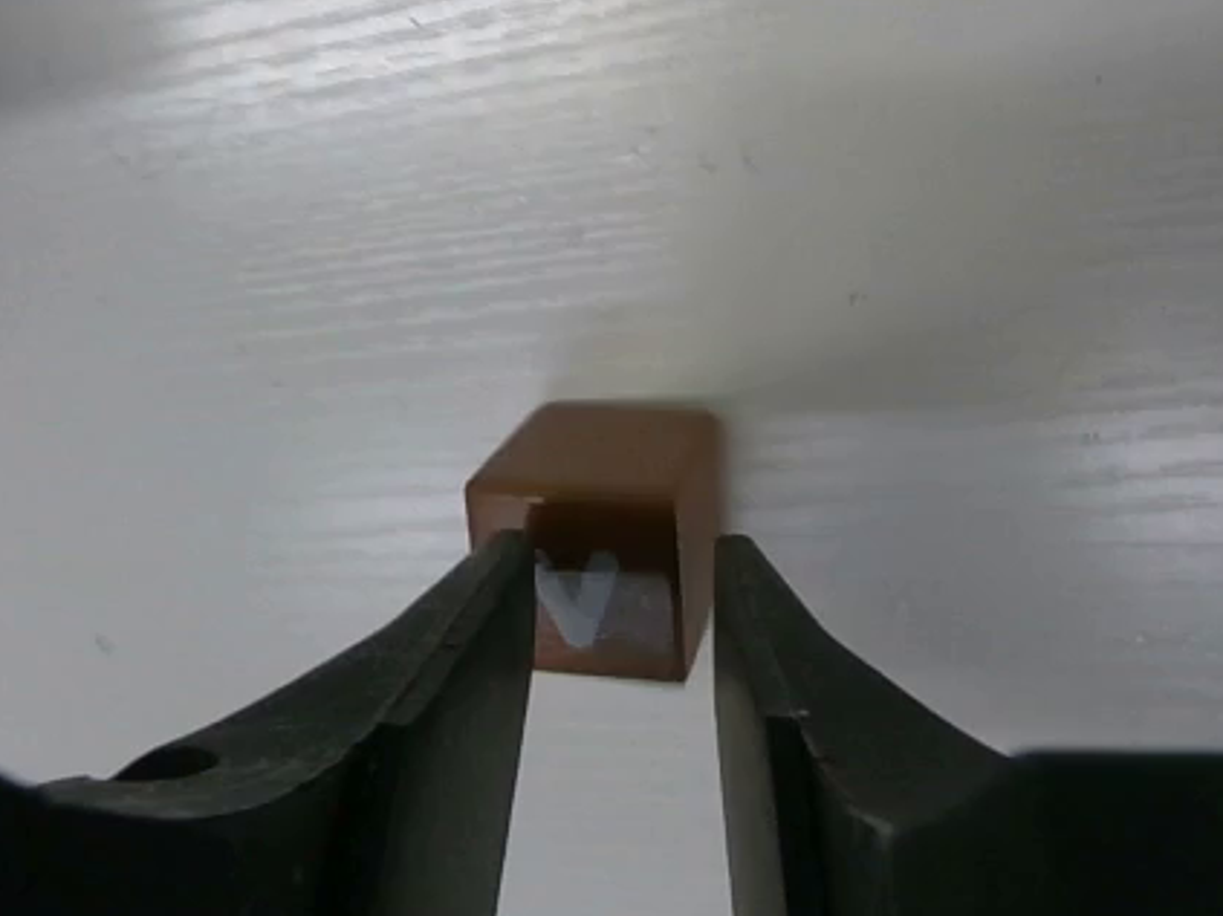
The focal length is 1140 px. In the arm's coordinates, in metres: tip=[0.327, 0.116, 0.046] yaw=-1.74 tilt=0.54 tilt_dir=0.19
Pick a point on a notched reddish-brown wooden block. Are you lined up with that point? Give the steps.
Notched reddish-brown wooden block: pixel (611, 481)
Where the gripper would land: (620, 559)
Gap right in the image ≈ -0.002 m
Gap up in the image ≈ 0.010 m
Image right, in the arm's axes = (cos(yaw), sin(yaw)) = (cos(-1.74), sin(-1.74)) = (-0.168, -0.986)
Image up, in the arm's axes = (-sin(yaw), cos(yaw)) = (0.986, -0.168)
Move = gap right · image right + gap up · image up = -0.002 · (-0.168, -0.986) + 0.010 · (0.986, -0.168) = (0.010, 0.000) m
Target = tip + move = (0.327, 0.116) + (0.010, 0.000) = (0.337, 0.116) m
Distance to move = √(0.010² + 0.000²) = 0.010 m
Lined up (within 0.02 m)? 0.010 < 0.02, so yes
